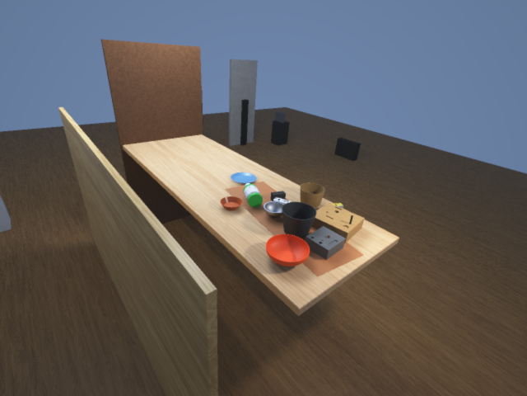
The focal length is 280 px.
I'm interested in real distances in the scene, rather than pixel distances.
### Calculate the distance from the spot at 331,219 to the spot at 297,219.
174 mm.

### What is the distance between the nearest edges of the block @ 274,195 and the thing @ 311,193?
62 mm.

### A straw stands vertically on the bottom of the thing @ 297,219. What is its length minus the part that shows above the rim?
86 mm.

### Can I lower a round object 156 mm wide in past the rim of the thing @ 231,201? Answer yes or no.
No.

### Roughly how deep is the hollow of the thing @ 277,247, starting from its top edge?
41 mm.

